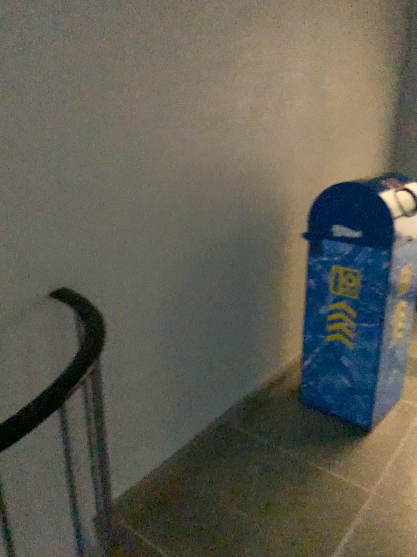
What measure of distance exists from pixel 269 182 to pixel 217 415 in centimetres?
105

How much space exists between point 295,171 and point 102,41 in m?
1.18

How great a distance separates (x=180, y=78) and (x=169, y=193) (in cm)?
36

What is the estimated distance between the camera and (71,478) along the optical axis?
4.79ft

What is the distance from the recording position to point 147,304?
159 centimetres

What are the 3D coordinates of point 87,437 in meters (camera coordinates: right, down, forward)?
(-0.38, 0.52, 1.47)

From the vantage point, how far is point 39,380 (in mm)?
1305

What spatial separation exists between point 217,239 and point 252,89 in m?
0.59

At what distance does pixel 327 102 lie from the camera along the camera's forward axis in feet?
7.46

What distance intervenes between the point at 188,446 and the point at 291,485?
17.3 inches

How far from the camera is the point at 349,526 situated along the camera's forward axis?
1616mm

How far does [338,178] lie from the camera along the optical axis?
2.57 m

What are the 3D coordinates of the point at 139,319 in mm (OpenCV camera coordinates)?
(-231, 159, 1572)

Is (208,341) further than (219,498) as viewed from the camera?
Yes

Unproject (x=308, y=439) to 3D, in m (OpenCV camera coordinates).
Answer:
(0.44, 0.73, 2.05)

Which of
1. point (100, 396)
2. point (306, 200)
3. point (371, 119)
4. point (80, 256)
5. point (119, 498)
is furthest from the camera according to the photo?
point (371, 119)

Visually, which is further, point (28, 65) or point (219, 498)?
point (219, 498)

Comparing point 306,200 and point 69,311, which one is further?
point 306,200

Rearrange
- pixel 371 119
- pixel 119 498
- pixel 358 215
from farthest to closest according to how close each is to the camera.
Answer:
pixel 371 119
pixel 358 215
pixel 119 498

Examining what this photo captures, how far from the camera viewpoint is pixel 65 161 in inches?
48.3

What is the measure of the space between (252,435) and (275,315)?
580 mm

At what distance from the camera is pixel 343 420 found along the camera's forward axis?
2174 millimetres

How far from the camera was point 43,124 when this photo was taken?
1160 millimetres
